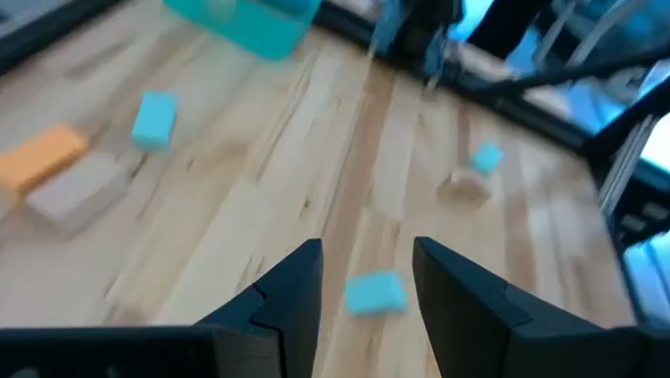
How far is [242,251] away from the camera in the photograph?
0.32 m

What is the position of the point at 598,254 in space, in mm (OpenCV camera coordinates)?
(356, 89, 493)

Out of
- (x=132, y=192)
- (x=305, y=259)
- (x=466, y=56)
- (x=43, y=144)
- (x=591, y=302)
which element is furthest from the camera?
(x=466, y=56)

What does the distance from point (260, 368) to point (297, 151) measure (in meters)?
0.37

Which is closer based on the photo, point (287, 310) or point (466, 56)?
point (287, 310)

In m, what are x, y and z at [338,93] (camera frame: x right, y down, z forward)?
(0.005, -0.128, 0.494)

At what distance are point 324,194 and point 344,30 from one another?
0.32 meters

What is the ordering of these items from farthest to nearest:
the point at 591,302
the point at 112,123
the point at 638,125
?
the point at 638,125 > the point at 591,302 > the point at 112,123

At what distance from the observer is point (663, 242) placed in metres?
2.12

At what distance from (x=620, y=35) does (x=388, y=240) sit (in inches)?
87.05

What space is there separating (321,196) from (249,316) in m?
0.32

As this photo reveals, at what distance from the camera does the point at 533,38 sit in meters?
2.04

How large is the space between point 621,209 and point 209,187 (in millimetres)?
734

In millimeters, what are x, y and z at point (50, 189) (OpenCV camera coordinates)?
(-205, 0, 261)

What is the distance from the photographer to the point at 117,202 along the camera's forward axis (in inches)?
11.94

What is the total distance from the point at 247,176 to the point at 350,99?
202mm

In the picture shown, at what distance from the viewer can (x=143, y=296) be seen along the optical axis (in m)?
0.27

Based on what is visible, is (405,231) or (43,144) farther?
(405,231)

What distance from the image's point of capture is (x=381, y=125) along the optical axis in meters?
0.49

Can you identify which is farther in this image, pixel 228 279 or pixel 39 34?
pixel 39 34

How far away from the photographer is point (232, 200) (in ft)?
1.13

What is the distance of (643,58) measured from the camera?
1.657 feet

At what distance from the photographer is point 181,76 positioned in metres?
0.41
